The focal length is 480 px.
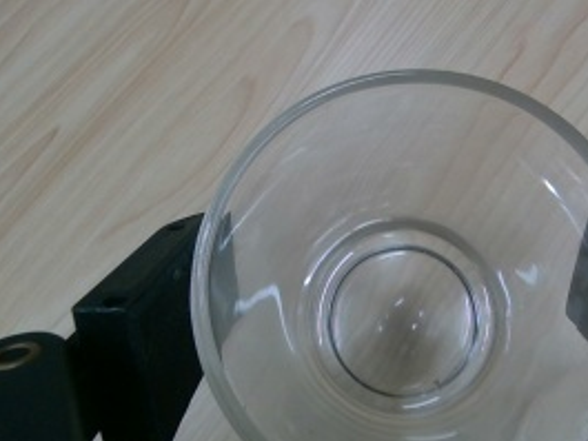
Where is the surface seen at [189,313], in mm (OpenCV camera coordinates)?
(-17, 16, 86)

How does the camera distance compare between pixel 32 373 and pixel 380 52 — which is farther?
pixel 380 52

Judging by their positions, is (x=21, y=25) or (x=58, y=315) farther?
(x=21, y=25)

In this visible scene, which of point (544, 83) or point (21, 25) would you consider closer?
point (544, 83)

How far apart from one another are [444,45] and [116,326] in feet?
0.678

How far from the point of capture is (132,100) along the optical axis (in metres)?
0.245

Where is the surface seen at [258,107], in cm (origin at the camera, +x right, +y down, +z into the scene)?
(-1.6, -5.3, 23.1)

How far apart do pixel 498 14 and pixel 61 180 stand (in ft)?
0.727

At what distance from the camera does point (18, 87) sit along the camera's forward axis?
26.0 cm

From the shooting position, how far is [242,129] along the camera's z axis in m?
0.229

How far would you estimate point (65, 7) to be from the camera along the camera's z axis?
0.888 ft

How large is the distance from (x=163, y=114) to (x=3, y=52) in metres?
0.097

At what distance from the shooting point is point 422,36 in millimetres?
227

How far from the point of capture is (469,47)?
8.71 inches

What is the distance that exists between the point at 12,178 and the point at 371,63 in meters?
0.176

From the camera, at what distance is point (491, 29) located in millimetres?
222

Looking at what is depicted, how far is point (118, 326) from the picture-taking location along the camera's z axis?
2.76 inches
